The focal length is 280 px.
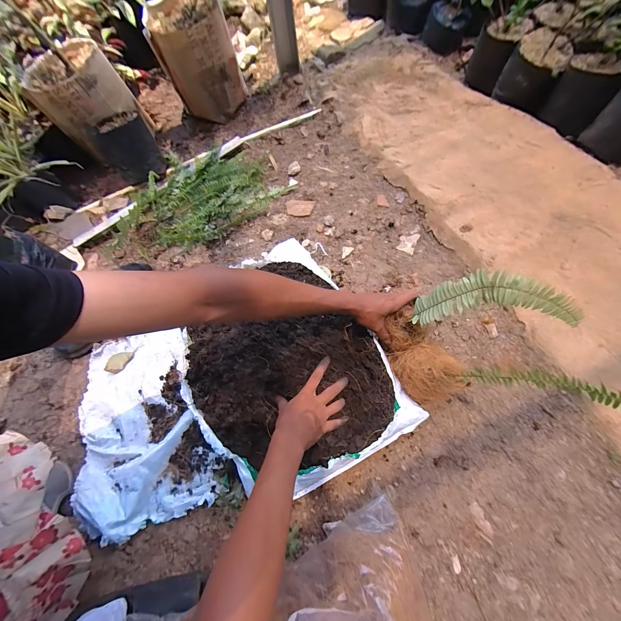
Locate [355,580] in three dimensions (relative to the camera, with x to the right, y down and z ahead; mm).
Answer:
(59, 353, 362)

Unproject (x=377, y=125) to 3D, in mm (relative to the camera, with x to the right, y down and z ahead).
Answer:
(212, -586, 877)

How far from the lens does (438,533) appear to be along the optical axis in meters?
0.49

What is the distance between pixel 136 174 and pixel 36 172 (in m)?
0.26

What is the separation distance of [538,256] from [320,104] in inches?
33.05

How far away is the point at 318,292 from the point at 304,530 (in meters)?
0.42

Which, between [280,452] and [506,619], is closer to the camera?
[280,452]

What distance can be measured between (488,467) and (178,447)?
582 millimetres

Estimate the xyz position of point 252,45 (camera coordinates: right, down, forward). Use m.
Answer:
(-0.252, -1.143, 1.190)

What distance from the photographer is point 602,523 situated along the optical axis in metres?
0.47

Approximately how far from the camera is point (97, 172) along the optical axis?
0.97 m

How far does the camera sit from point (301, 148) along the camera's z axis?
0.93 m

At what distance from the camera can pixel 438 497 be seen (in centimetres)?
50.1

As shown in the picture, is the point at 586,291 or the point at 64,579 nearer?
the point at 64,579

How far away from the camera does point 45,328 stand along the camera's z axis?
0.20m

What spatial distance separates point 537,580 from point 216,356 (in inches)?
26.14

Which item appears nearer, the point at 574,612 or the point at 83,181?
the point at 574,612

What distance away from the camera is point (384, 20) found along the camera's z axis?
41.28 inches

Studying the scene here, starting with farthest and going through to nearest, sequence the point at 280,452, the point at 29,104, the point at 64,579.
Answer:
the point at 29,104 > the point at 64,579 > the point at 280,452

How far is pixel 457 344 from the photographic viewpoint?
591 mm

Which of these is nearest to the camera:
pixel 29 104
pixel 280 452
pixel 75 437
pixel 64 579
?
pixel 280 452

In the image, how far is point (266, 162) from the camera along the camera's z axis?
903 millimetres

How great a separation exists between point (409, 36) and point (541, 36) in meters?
0.45
